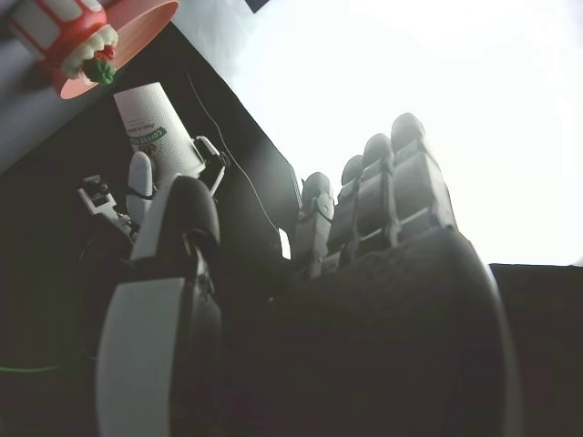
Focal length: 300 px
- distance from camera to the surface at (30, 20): 201 millimetres
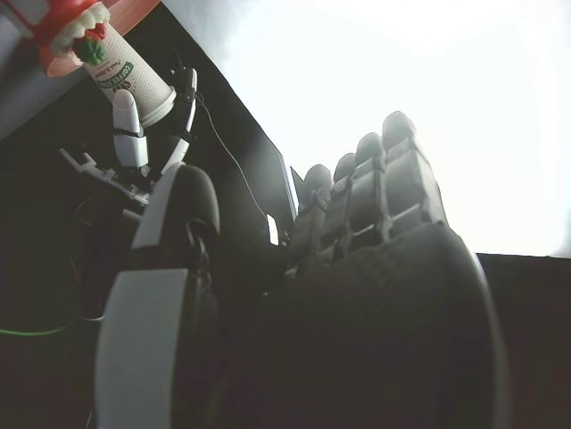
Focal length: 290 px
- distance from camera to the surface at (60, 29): 206 millimetres
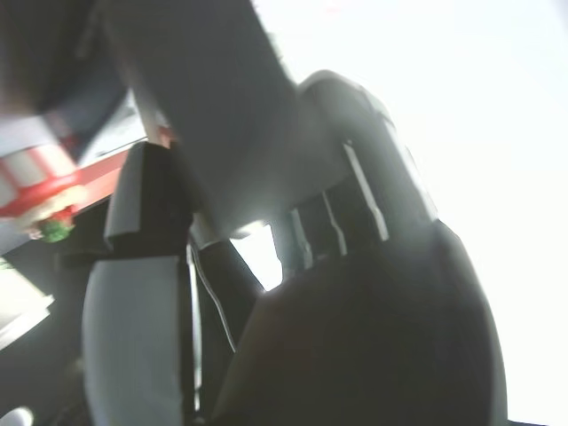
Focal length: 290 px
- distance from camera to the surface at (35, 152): 208 millimetres
